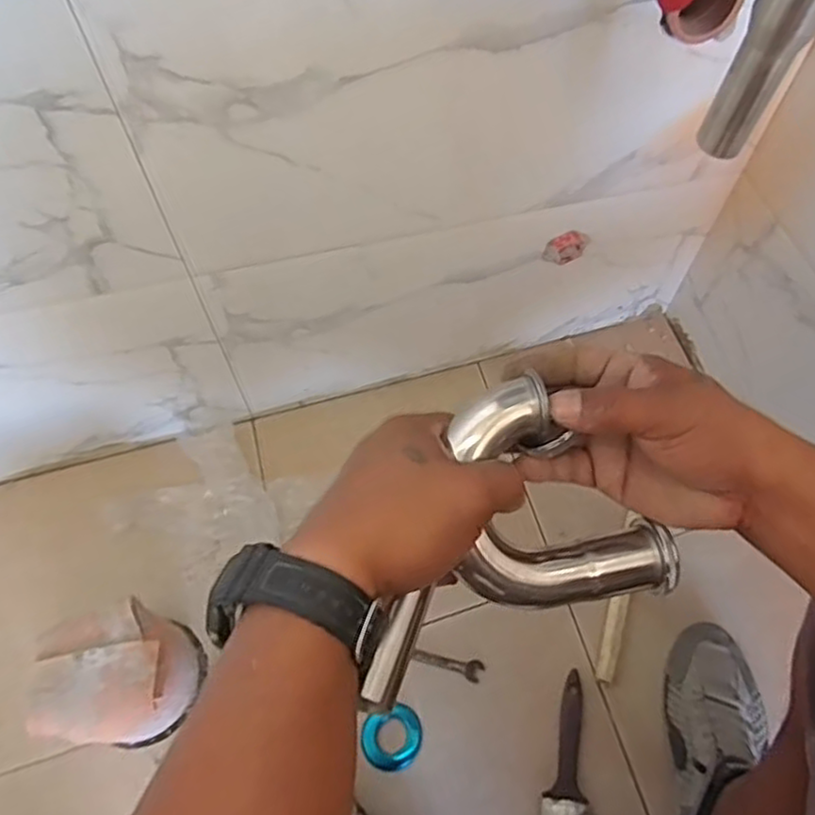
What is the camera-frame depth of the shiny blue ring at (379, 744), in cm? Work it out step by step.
Edges: (397, 703), (396, 773)
Physical span across the view ≈ 7.1 cm
Span in the image = sqrt((397 - 396)^2 + (773 - 703)^2) = 70 px
Focal length ≈ 690 px
Distance from the camera = focal length * physical span / span in the image = 690 * 7.1 / 70 = 70.0 cm
